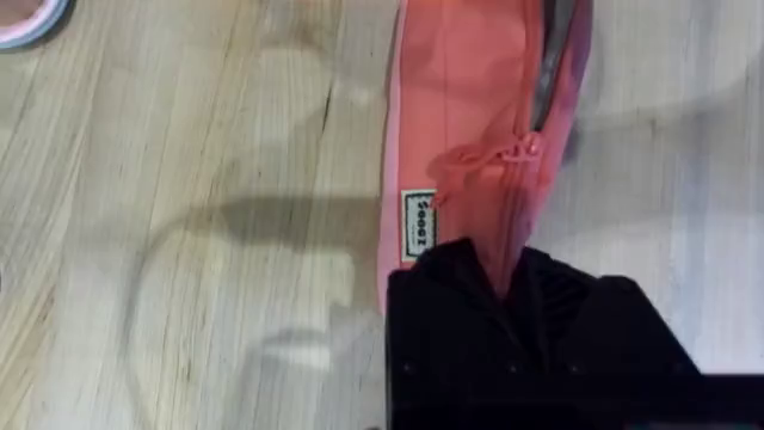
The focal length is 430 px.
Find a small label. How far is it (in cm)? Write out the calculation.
Pixel: (416, 227)
Edge pixels: (401, 225), (436, 225)
Size in the image = 436 - 401 = 35 px
Actual size: about 1.6 cm
Distance from the camera = focal length * actual size / size in the image = 430 * 1.6 / 35 = 19.7 cm
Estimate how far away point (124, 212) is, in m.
0.255
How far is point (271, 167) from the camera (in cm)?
26.3
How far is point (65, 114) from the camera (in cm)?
25.8
